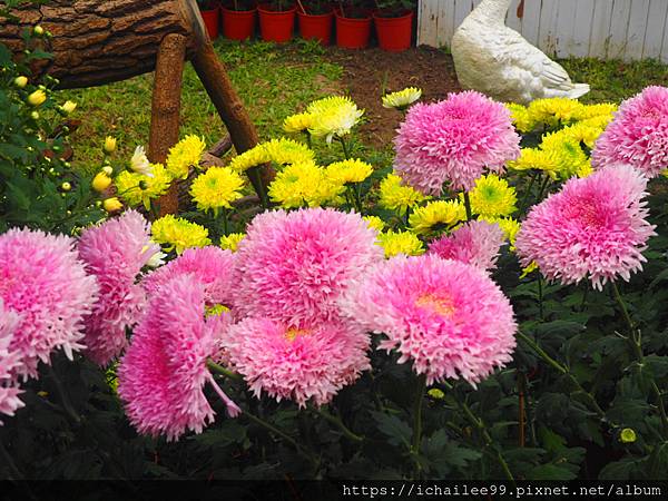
Tell me: the red flower pot at <394, 31> or the flower stem at <419, 413>, which is nearer the camera? -> the flower stem
I want to know how far the spot at <353, 204> is from the camera. -> 1.92 m
depth from camera for the pink chrysanthemum flower at <438, 315> -> 1.34 m
How far is the flower stem at <419, 413> away from the pink chrysanthemum flower at <438, 315>? -> 0.13 m
depth from camera for the spot at <308, 253> -> 1.39 m
